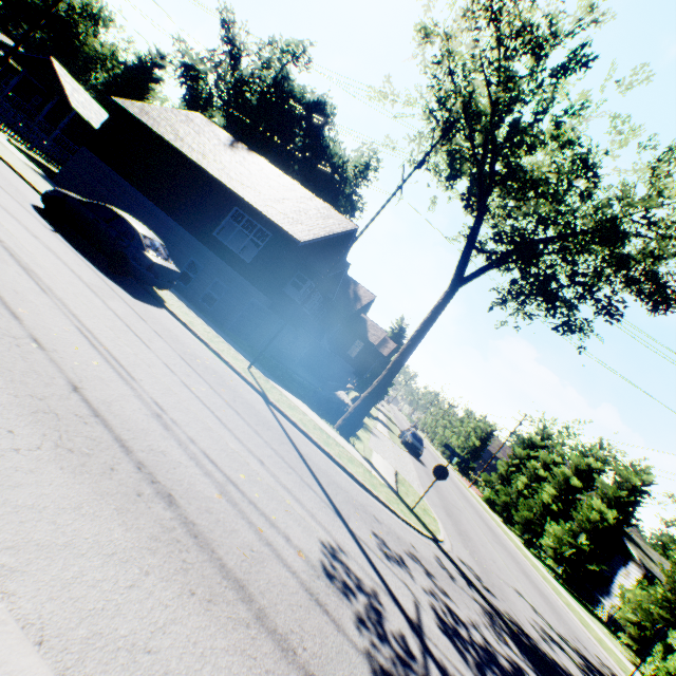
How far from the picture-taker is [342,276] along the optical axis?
23734 millimetres

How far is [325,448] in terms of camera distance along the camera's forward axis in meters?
10.3

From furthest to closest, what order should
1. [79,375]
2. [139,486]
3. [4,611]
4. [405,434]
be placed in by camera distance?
[405,434]
[79,375]
[139,486]
[4,611]

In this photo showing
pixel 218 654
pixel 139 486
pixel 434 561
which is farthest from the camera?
pixel 434 561

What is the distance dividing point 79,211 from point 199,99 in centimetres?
4120

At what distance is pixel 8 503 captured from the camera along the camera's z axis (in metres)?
2.66

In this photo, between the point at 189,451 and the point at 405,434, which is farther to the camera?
the point at 405,434

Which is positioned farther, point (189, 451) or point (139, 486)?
point (189, 451)

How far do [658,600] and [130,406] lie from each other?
25.0 meters

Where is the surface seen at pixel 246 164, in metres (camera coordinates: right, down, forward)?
(-6.23, -11.84, 23.03)

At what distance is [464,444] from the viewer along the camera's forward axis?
60188 millimetres

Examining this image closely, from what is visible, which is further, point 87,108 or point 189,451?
point 87,108

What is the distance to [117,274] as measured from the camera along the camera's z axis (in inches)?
425

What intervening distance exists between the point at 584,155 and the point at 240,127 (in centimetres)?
4273

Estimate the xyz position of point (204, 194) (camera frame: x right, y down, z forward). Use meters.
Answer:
(-7.77, -8.32, 19.66)

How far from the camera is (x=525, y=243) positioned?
13188 millimetres

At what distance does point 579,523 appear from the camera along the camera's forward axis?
2517 cm

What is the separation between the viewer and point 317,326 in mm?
32688

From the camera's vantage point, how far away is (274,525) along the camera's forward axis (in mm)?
4980

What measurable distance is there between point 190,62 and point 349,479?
5231 centimetres

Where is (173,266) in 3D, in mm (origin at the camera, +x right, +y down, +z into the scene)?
(-5862, -2544, 12062)

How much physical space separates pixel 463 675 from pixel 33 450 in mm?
6519

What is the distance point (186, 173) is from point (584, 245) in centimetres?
2049
